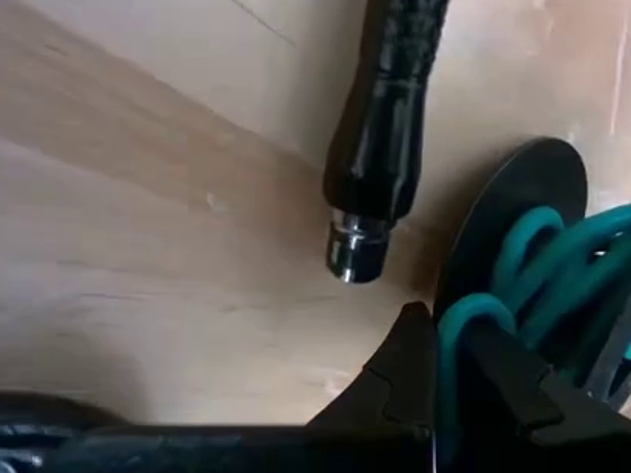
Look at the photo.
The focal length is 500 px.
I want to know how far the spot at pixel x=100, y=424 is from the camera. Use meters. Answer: 0.091 meters.
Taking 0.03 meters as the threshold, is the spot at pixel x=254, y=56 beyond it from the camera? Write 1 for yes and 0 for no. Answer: 1
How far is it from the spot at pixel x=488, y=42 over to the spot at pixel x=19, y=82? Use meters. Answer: approx 0.069 meters
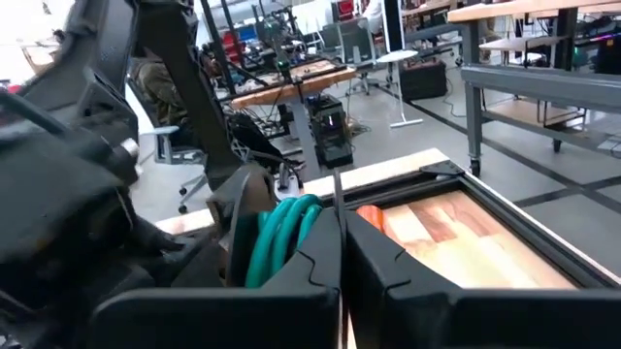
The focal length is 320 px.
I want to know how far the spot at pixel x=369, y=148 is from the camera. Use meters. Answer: 2.934 meters.
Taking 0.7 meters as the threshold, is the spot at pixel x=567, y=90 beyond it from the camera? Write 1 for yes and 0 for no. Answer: 1
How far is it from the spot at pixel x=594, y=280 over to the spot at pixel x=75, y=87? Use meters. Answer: approx 0.494 meters
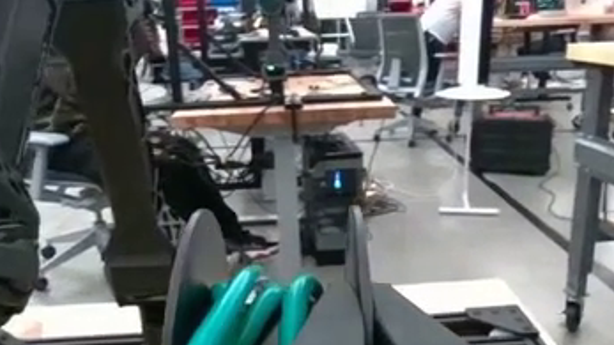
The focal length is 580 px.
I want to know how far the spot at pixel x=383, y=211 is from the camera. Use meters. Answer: 3.447 meters.
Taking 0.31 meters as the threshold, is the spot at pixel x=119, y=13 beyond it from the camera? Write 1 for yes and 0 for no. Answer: 1
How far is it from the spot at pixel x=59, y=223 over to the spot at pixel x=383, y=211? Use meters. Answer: approx 1.843 meters
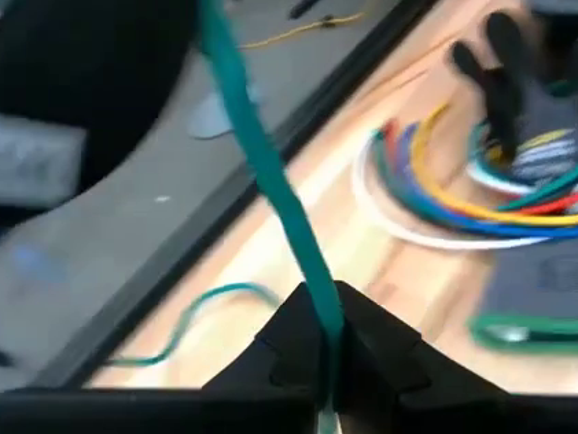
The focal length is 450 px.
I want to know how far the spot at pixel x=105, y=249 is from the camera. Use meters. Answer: 1.872 meters.
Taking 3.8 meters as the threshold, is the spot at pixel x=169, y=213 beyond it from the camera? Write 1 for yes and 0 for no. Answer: 0
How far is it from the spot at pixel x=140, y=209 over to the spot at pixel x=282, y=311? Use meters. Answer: approx 1.975 meters
